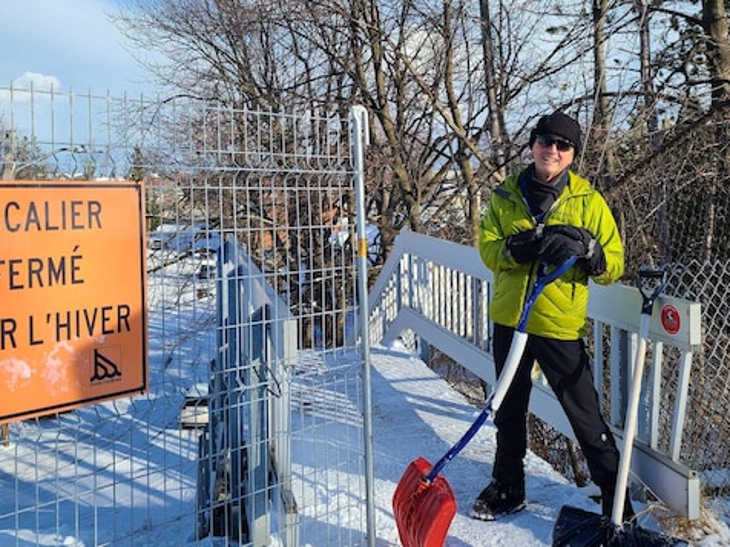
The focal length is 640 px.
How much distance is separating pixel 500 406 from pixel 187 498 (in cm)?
278

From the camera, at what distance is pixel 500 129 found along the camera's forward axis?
43.1ft

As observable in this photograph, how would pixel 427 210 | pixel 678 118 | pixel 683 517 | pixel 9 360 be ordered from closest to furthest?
pixel 9 360 → pixel 683 517 → pixel 678 118 → pixel 427 210

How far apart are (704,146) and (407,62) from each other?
7907mm

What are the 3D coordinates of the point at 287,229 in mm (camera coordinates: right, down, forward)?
(-333, -191, 2739)

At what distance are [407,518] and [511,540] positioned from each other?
1.97 feet

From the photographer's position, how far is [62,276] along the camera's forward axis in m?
2.05

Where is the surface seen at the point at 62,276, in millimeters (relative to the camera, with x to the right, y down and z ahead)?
(-989, 10, 2051)

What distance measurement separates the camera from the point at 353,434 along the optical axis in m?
4.42

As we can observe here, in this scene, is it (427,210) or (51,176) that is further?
(427,210)

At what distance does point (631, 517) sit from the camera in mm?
2835

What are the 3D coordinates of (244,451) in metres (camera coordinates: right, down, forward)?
(-0.61, 0.90, 3.24)

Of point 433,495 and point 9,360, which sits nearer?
point 9,360

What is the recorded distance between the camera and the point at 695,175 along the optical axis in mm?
5723

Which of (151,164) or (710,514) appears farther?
(710,514)

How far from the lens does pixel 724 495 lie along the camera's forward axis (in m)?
3.33

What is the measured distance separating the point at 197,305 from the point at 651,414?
2.12 metres

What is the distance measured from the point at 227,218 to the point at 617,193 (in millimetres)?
4896

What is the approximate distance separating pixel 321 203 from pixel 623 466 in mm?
1645

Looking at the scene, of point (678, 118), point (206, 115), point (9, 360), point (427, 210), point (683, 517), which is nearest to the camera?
point (9, 360)

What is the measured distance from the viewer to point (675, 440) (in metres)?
2.90

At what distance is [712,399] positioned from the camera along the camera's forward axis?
4.10m

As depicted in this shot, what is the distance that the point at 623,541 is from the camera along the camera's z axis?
2.55m
